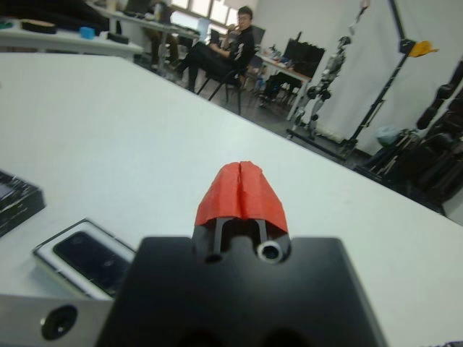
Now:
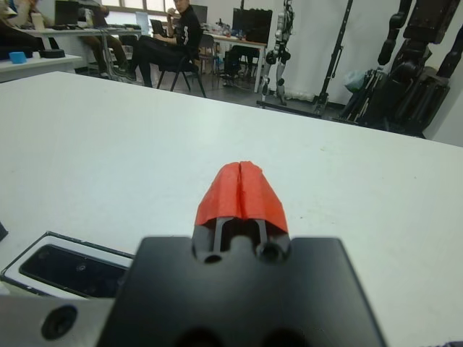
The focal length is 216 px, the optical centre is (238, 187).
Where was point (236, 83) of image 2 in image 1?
[271, 106]
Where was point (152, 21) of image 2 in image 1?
[211, 30]
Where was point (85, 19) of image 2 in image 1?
[153, 12]
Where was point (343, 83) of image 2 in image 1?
[375, 135]
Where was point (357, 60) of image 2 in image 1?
[395, 117]
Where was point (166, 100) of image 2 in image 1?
[209, 112]
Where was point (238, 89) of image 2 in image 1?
[272, 113]
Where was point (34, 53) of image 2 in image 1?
[101, 33]
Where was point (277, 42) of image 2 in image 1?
[322, 80]
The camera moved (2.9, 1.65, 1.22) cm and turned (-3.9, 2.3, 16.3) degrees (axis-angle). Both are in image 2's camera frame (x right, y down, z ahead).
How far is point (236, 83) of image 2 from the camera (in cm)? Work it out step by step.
In image 1: (271, 106)
Lens distortion: small
With the camera's turn undone = (271, 106) rotated by (3.9, -2.3, -16.3) degrees = (236, 84)
Shift in y = 84 - 83 = 1 px, too small to triangulate
Estimated depth ≈ 405.2 cm
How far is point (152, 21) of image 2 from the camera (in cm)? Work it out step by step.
In image 1: (211, 30)
Lens distortion: small
With the camera's turn undone = (211, 30) rotated by (3.9, -2.3, -16.3) degrees = (153, 21)
Shift in x = 153 - 152 = 1 px, too small to triangulate
Estimated depth ≈ 366.9 cm
